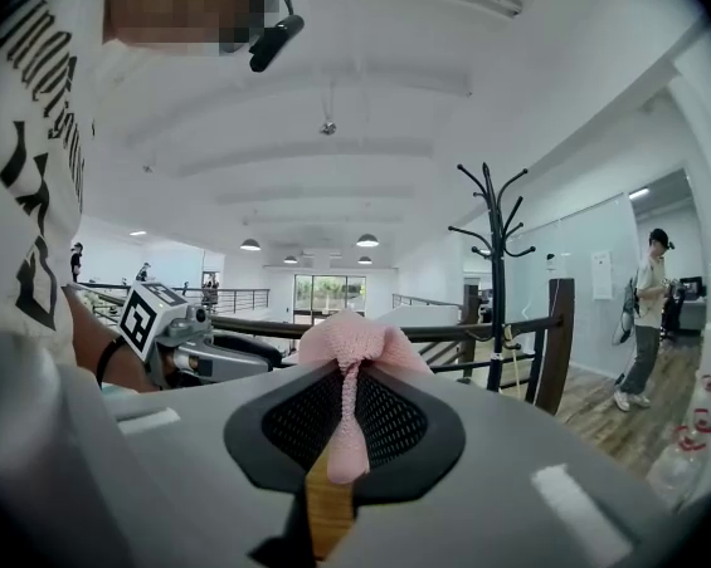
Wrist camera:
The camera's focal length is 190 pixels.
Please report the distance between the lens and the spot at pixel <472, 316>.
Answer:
~2.32 m
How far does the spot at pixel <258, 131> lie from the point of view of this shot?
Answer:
~2.38 m
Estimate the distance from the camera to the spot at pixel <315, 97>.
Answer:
~1.85 m
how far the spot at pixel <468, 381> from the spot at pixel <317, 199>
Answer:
~4.80 m
